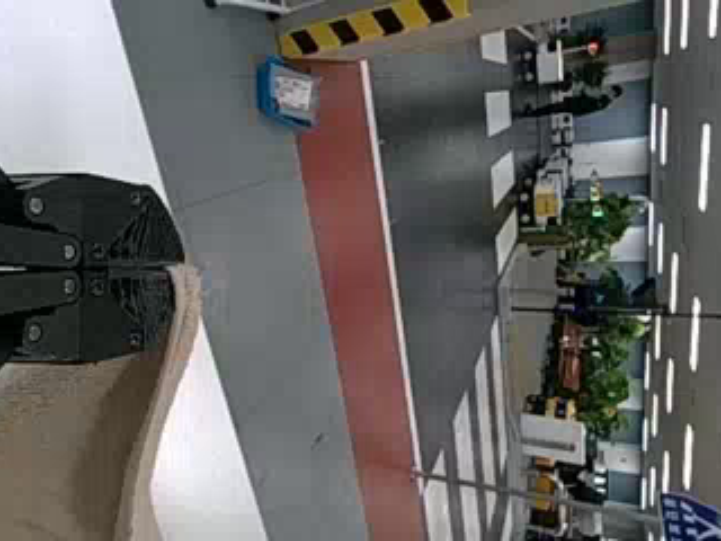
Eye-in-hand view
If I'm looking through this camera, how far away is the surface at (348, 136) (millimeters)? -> 2667 millimeters
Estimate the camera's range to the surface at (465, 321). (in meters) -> 4.978 meters
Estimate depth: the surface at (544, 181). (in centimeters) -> 850.9 centimeters
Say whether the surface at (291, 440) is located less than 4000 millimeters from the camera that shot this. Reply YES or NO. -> YES
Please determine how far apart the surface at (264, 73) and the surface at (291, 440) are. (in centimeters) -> 154.6 centimeters
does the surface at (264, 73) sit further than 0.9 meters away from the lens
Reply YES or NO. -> YES
